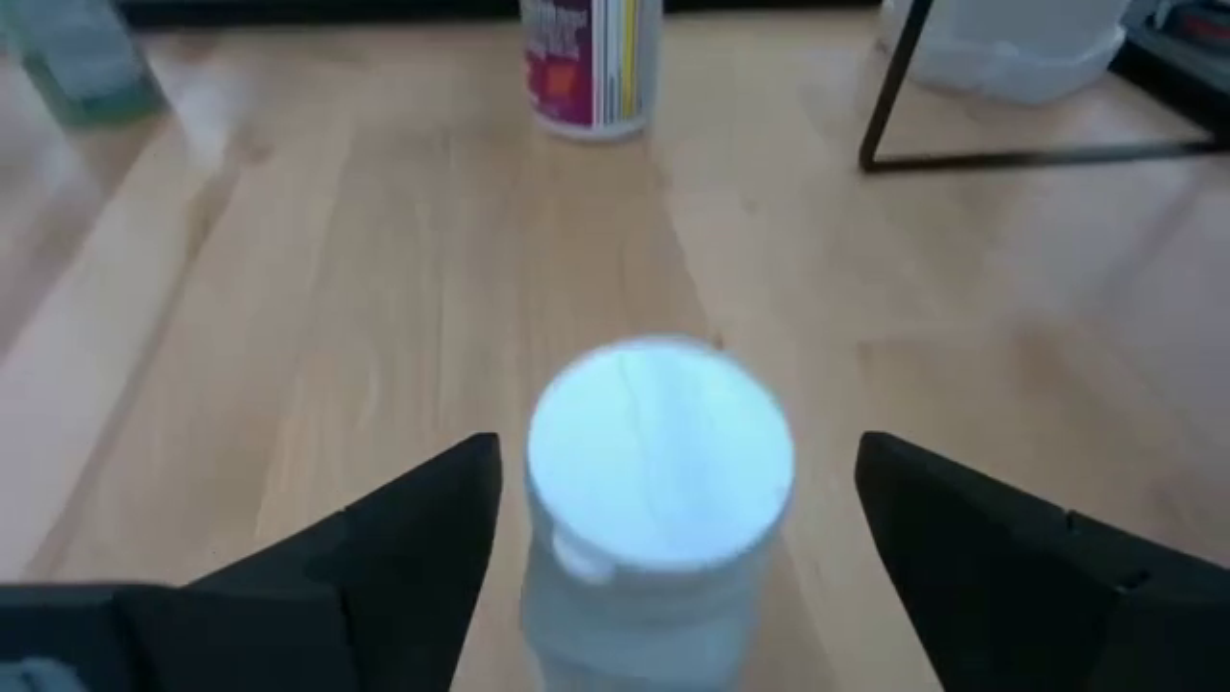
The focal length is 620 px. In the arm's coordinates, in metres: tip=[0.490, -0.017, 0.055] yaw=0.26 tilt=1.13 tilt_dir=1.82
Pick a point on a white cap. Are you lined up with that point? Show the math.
White cap: at (660, 458)
Going straight down, the gripper lands at: (677, 456)
Gap right in the image ≈ -0.004 m
Gap up in the image ≈ -0.011 m
Image right, in the arm's axes = (cos(yaw), sin(yaw)) = (cos(0.26), sin(0.26)) = (0.966, 0.257)
Image up, in the arm's axes = (-sin(yaw), cos(yaw)) = (-0.257, 0.966)
Move = gap right · image right + gap up · image up = -0.004 · (0.966, 0.257) + (-0.011) · (-0.257, 0.966) = (-0.001, -0.012) m
Target = tip + move = (0.490, -0.017) + (-0.001, -0.012) = (0.489, -0.029) m
Length of the move = √((-0.001)² + (-0.012)²) = 0.012 m
Lined up (within 0.02 m)? 0.012 < 0.02, so yes
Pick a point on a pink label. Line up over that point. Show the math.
Pink label: at (583, 70)
Going straight down, the gripper lands at: (677, 456)
Gap right in the image ≈ -0.025 m
Gap up in the image ≈ 0.219 m
Image right, in the arm's axes = (cos(yaw), sin(yaw)) = (cos(0.26), sin(0.26)) = (0.966, 0.257)
Image up, in the arm's axes = (-sin(yaw), cos(yaw)) = (-0.257, 0.966)
Move = gap right · image right + gap up · image up = -0.025 · (0.966, 0.257) + 0.219 · (-0.257, 0.966) = (-0.080, 0.205) m
Target = tip + move = (0.490, -0.017) + (-0.080, 0.205) = (0.410, 0.188) m
Length of the move = √((-0.080)² + 0.205²) = 0.220 m
Lined up already (within 0.02 m)? 0.220 ≥ 0.02, so no
